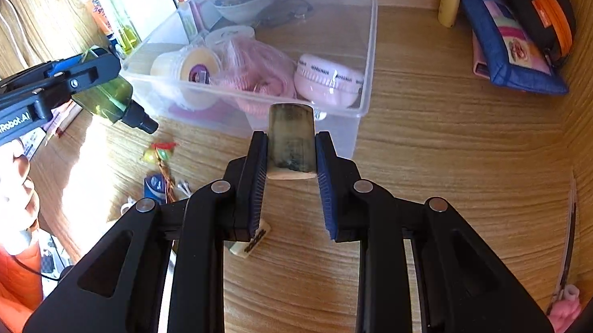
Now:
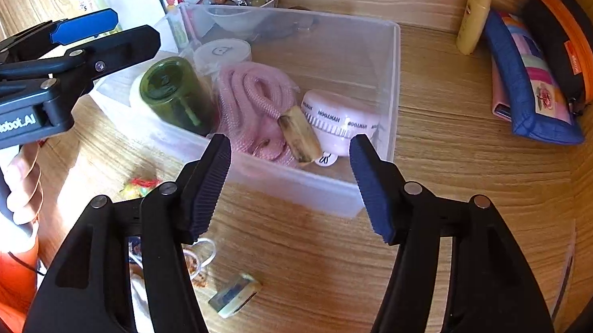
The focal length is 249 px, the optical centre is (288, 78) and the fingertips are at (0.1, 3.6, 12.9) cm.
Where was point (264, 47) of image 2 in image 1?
[266, 32]
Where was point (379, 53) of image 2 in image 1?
[365, 27]
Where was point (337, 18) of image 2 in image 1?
out of view
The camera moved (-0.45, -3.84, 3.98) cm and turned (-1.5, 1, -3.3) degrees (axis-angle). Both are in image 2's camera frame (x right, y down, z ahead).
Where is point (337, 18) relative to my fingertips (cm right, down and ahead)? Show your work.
Match in image 1: out of view, so can't triangulate
Estimated depth ≈ 22.5 cm
Right of the camera ≈ 4.5 cm
Down from the camera ≈ -5.7 cm
Offset = (right, down, depth) - fingertips = (4.5, -5.7, 22.5) - (0.1, 3.6, 12.9) = (4.4, -9.3, 9.6) cm
Would the fingertips close on that exact spot? no
